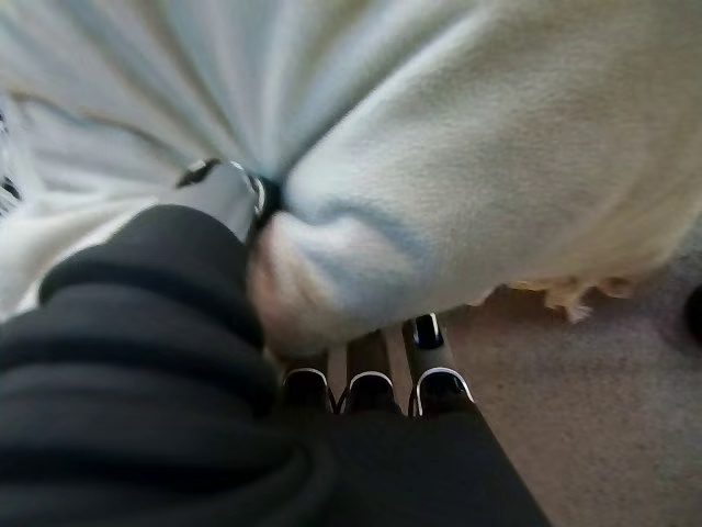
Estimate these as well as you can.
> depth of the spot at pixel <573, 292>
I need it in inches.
11.7
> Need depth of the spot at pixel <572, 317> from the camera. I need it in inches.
12.2
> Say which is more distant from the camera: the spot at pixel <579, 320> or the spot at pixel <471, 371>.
spot at pixel <471, 371>
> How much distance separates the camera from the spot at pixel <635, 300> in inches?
11.0
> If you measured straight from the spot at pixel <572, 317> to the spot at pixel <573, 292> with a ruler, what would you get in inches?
1.1
